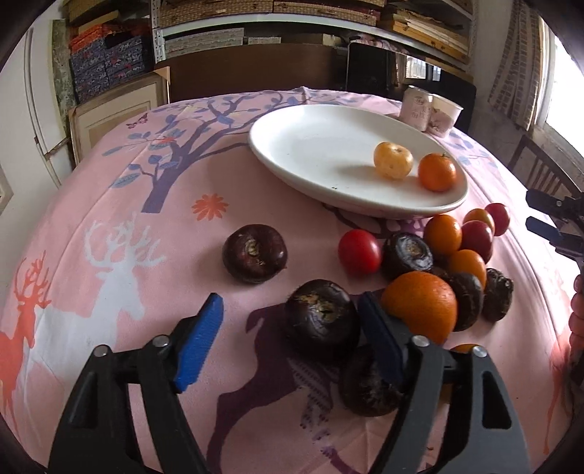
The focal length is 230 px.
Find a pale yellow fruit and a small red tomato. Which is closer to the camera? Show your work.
Pale yellow fruit: pixel (392, 158), depth ≈ 19.6 cm
Small red tomato: pixel (360, 251), depth ≈ 13.5 cm
Compare the depths: 13.5 < 19.6
Closer to the camera: small red tomato
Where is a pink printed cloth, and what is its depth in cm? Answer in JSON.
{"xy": [122, 257], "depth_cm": 14.6}
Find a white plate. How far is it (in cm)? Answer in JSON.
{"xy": [319, 148], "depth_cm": 25.4}
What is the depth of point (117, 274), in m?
0.135
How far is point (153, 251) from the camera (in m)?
0.153
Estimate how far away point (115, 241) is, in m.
0.155
